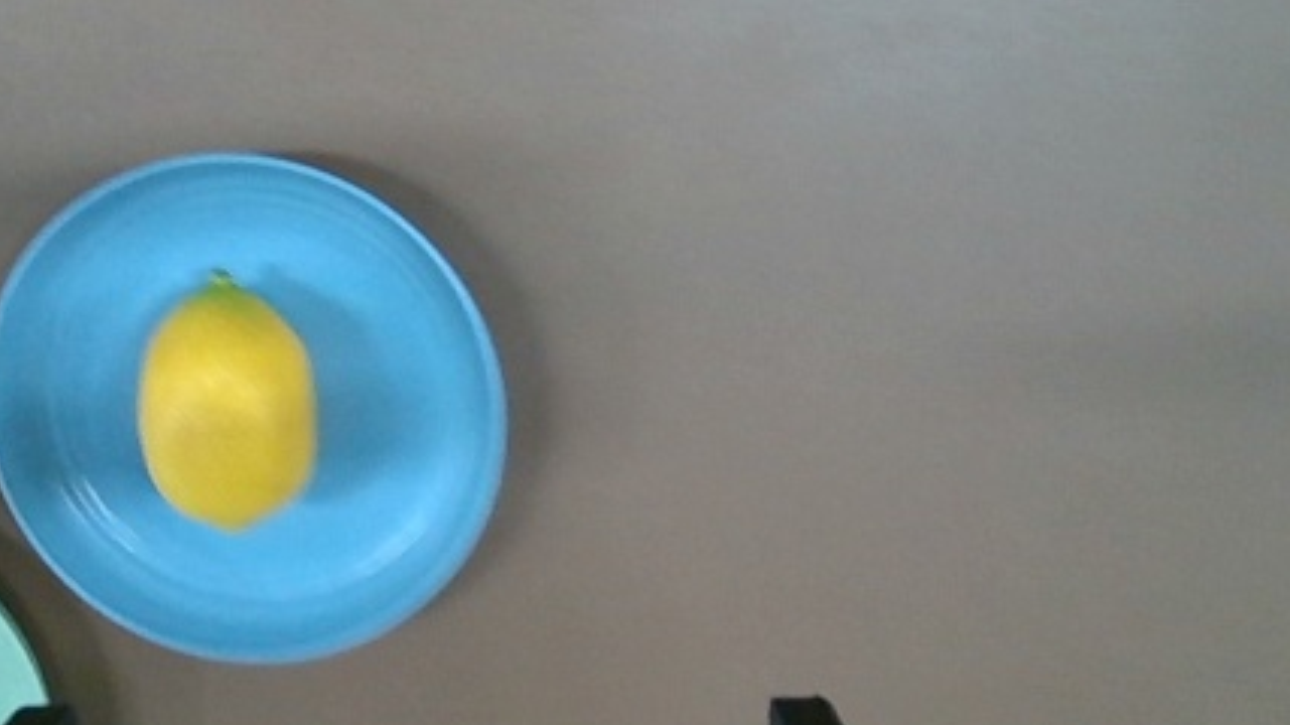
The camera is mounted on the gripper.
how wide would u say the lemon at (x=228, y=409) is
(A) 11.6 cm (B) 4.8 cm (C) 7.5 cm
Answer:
C
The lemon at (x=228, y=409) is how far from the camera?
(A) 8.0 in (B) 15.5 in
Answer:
B
